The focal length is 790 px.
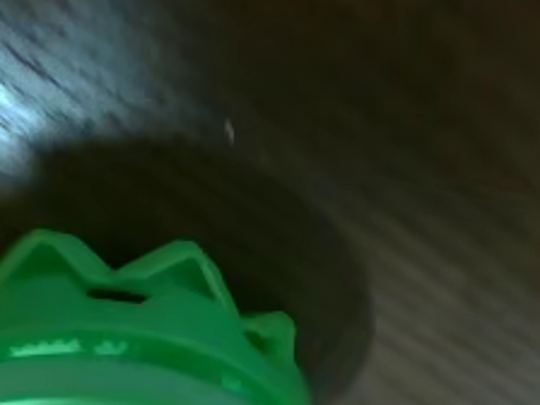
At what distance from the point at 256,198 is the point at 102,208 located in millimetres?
17

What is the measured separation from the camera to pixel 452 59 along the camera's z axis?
0.077 meters

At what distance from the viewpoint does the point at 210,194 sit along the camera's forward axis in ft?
0.281

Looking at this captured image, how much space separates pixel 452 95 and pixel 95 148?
0.037 meters

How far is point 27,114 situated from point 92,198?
0.040 ft

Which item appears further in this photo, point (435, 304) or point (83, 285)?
point (435, 304)

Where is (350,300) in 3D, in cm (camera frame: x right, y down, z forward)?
(1.0, 1.2, 9.8)

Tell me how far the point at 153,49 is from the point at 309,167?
2.2 cm

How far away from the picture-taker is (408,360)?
106 millimetres

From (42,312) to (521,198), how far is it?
0.053m

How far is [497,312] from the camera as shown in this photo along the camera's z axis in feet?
0.333

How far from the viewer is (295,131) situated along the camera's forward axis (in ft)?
0.267

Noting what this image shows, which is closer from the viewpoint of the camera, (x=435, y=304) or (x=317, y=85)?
(x=317, y=85)

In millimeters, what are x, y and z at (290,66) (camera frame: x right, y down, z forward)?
(2, -13, 76)

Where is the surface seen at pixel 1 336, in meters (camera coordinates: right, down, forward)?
(-0.025, 0.012, 0.072)

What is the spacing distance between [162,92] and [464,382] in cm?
6.1

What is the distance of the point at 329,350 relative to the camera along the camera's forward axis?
104mm

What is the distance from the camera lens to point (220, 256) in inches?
3.59

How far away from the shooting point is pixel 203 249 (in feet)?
0.296

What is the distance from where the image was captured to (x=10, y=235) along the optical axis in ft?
0.286
